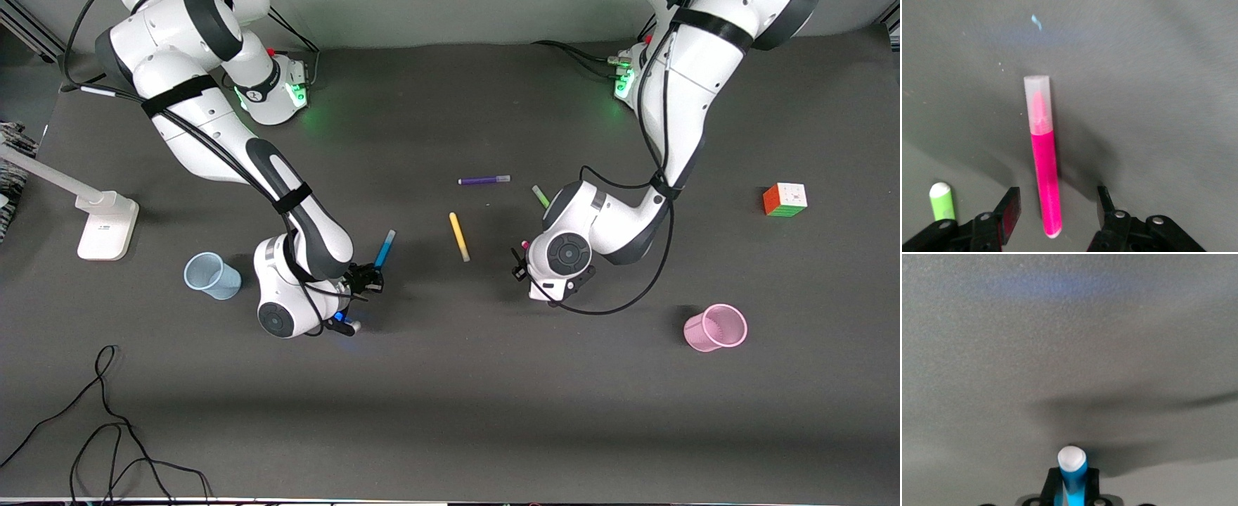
The depth of the marker near [1072, 492] is 151mm.
From the lens, pixel [1188, 279] is about 82mm away.
The distance separating pixel [956, 328] and the marker near [1072, 492] is roughly 107mm.
The distance from the camera to pixel [1020, 299] is 92mm.
Measured from the camera, pixel [1085, 500] is 125mm away.
The real-world distance between pixel [1185, 256] and pixel [1232, 438] is approximately 98mm.
Pixel [1232, 438] appears at a camera distance of 130mm.
